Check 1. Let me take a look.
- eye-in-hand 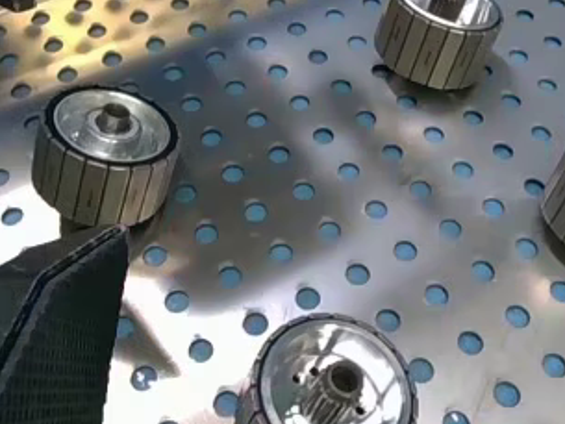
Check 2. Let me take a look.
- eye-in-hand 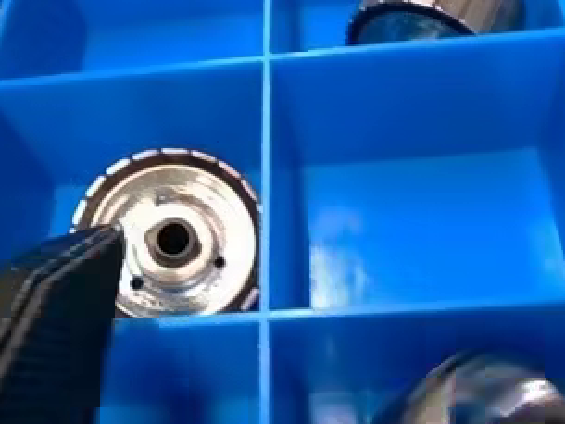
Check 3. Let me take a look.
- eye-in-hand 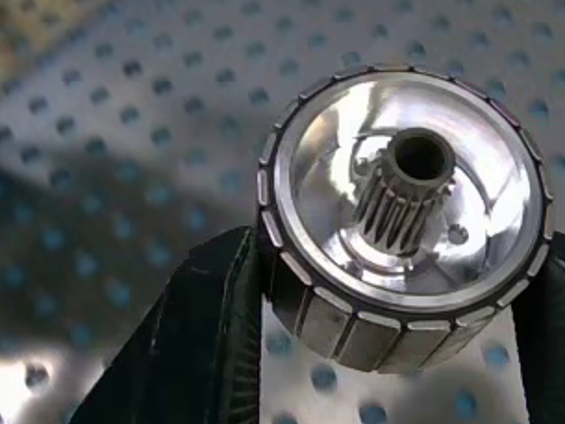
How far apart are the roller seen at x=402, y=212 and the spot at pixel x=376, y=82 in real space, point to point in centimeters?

Around 2.1 cm

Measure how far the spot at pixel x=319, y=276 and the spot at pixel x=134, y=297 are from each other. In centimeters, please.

Around 12.0 cm

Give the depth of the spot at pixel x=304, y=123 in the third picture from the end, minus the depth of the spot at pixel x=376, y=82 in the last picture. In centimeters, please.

12.5 cm

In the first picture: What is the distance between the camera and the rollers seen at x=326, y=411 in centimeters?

Around 14.8 cm

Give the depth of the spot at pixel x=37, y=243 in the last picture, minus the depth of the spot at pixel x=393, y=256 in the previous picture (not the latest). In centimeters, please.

6.6 cm

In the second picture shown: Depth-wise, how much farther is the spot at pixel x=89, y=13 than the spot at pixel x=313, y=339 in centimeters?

Around 6.5 cm

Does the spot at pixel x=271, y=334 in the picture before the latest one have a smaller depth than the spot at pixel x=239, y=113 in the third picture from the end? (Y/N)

Y

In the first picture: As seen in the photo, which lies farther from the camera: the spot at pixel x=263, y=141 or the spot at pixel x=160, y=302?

The spot at pixel x=263, y=141

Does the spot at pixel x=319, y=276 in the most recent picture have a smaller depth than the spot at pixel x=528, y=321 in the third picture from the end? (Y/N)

Y

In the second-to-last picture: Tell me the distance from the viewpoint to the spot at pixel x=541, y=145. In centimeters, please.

Around 14.7 cm

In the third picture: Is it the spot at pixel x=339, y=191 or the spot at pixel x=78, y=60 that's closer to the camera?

The spot at pixel x=339, y=191

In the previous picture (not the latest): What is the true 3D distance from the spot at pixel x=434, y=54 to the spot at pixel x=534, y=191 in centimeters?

Around 3.7 cm

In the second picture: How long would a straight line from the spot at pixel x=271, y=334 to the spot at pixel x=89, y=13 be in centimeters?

Around 10.6 cm

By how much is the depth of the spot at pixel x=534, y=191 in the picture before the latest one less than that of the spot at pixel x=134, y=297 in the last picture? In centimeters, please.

5.2 cm

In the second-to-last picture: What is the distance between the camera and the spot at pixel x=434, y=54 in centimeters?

Around 13.1 cm

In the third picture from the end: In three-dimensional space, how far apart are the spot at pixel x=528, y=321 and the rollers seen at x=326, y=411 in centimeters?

Around 6.9 cm

